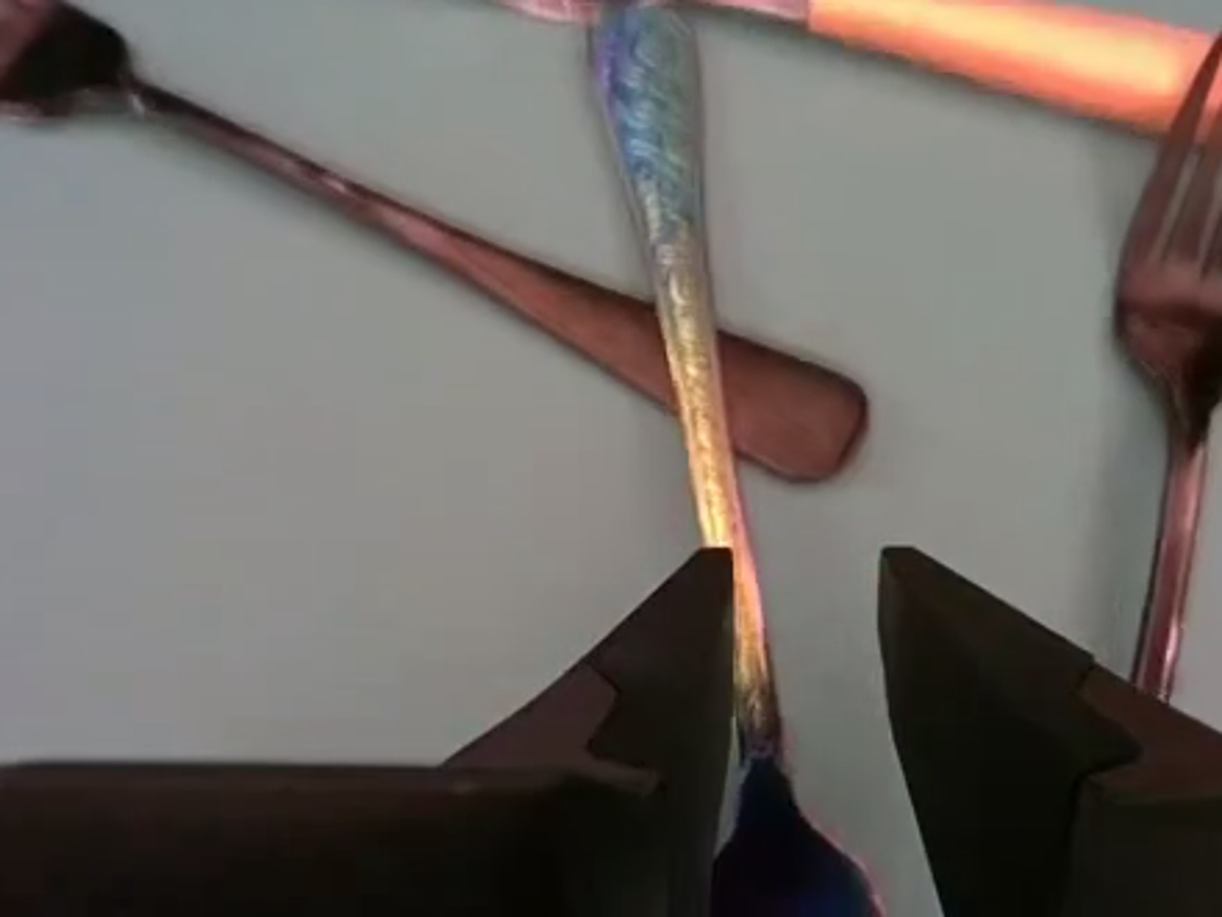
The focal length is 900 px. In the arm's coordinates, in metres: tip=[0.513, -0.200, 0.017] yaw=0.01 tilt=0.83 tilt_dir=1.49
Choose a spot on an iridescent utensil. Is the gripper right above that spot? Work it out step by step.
Iridescent utensil: pixel (787, 873)
Spot straight below the gripper: (780, 621)
Gap right in the picture: about -0.001 m
Gap up in the picture: about -0.032 m
Picture right, in the arm's axes = (cos(yaw), sin(yaw)) = (cos(0.01), sin(0.01)) = (1.000, 0.010)
Picture up, in the arm's axes = (-sin(yaw), cos(yaw)) = (-0.010, 1.000)
Move = gap right * picture right + gap up * picture up = -0.001 * (1.000, 0.010) + (-0.032) * (-0.010, 1.000) = (-0.001, -0.032) m
Goal = tip + move = (0.513, -0.200) + (-0.001, -0.032) = (0.512, -0.232) m
Distance to move = sqrt((-0.001)^2 + (-0.032)^2) = 0.032 m
Lined up (within 0.02 m)? 0.032 >= 0.02, so no
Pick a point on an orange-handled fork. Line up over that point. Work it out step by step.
Orange-handled fork: pixel (1090, 59)
Spot straight below the gripper: (780, 621)
Gap right in the picture: about 0.057 m
Gap up in the picture: about 0.098 m
Picture right, in the arm's axes = (cos(yaw), sin(yaw)) = (cos(0.01), sin(0.01)) = (1.000, 0.010)
Picture up, in the arm's axes = (-sin(yaw), cos(yaw)) = (-0.010, 1.000)
Move = gap right * picture right + gap up * picture up = 0.057 * (1.000, 0.010) + 0.098 * (-0.010, 1.000) = (0.056, 0.099) m
Goal = tip + move = (0.513, -0.200) + (0.056, 0.099) = (0.569, -0.101) m
Distance to move = sqrt(0.056^2 + 0.099^2) = 0.114 m
Lined up before moving (within 0.02 m)? 0.114 >= 0.02, so no
